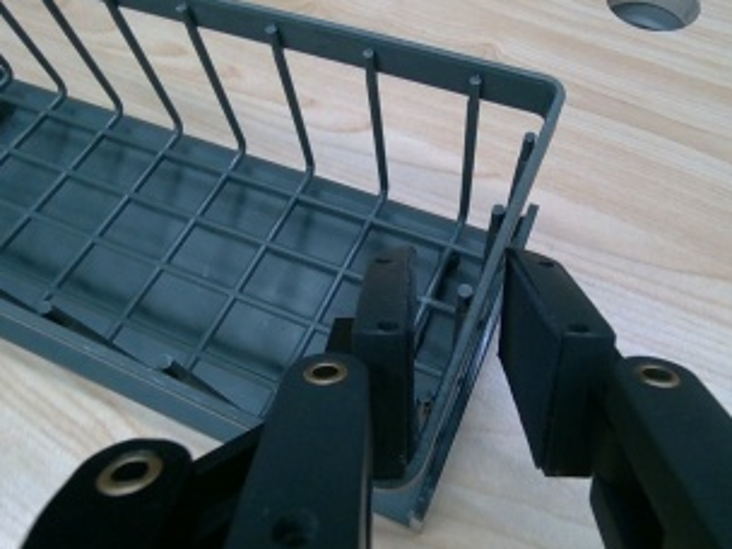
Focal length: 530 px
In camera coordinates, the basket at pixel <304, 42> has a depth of 0.163 metres.
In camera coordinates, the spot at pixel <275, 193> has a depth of 0.227 metres.
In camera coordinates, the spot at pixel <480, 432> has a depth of 0.176 metres.
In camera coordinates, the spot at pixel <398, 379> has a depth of 0.078 metres.
